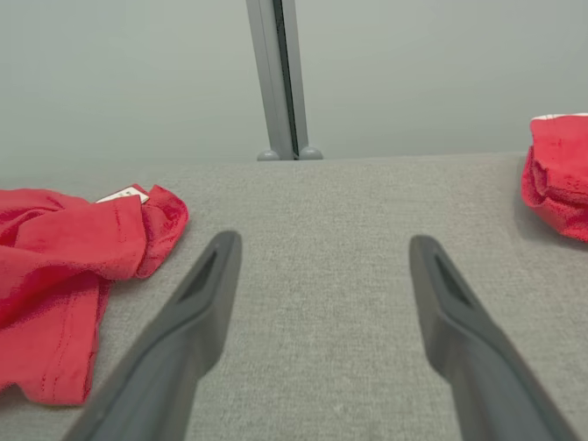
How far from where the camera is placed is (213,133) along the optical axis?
0.70 meters

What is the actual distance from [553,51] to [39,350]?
65.5cm

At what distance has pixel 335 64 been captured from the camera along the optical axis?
612mm

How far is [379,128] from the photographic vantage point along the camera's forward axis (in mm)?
655

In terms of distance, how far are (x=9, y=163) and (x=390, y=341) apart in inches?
32.44

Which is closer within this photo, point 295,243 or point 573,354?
point 573,354

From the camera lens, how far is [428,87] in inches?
23.89

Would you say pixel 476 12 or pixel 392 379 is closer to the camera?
pixel 392 379

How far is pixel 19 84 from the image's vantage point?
2.300 ft

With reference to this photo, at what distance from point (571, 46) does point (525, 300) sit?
0.50 m

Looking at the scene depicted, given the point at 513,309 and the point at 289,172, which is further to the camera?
the point at 289,172

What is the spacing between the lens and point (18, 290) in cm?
22.9

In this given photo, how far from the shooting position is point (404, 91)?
61.7cm

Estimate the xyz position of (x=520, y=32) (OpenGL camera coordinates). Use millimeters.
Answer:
(303, 253, -546)

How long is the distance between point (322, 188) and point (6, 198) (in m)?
0.23

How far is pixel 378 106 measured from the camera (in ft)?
2.09

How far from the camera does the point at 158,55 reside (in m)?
0.64

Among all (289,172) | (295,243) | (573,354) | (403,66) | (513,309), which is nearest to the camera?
(573,354)

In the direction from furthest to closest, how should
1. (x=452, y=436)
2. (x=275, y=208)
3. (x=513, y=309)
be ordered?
(x=275, y=208) > (x=513, y=309) > (x=452, y=436)

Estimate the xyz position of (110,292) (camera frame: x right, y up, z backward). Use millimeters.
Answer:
(-105, -41, -254)

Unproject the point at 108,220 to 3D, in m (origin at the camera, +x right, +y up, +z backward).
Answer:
(-0.115, 0.000, -0.273)

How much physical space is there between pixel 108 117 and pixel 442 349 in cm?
73.4

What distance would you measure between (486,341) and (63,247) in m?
0.25
